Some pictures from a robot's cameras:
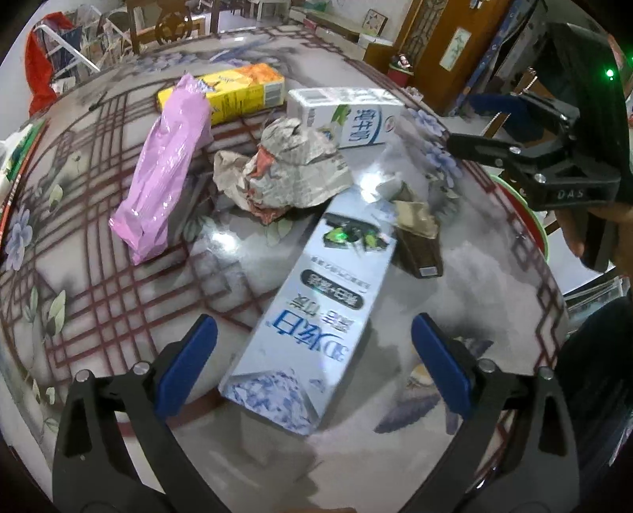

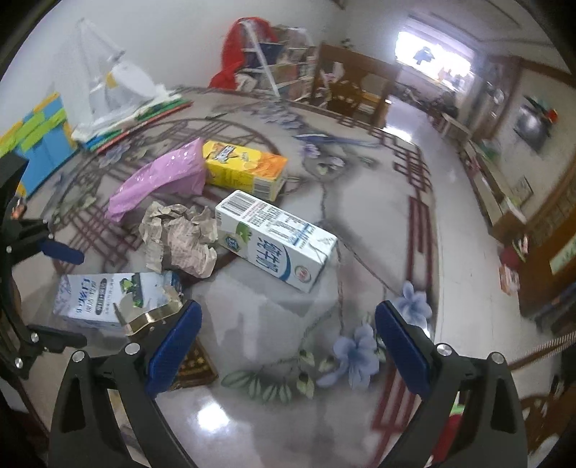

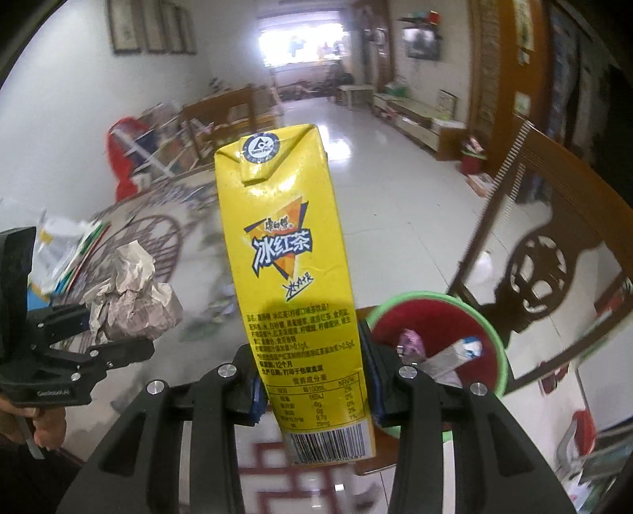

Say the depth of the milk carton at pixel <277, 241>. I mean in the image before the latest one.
The camera is 18.3 centimetres from the milk carton at pixel <277, 241>.
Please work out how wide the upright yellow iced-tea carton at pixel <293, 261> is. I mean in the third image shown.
3.5 centimetres or so.
